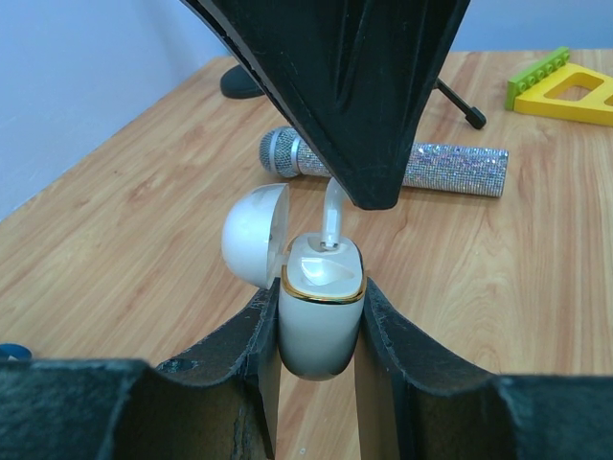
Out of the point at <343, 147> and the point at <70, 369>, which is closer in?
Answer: point at <70, 369>
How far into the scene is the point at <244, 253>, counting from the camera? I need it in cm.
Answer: 10.2
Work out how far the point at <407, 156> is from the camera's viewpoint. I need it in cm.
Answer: 11.7
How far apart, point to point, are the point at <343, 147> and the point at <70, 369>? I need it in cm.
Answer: 8.8
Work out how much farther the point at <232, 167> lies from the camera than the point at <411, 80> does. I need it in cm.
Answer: 36.7
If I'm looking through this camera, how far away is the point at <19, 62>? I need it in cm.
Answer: 48.9
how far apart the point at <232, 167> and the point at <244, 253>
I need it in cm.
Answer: 38.5
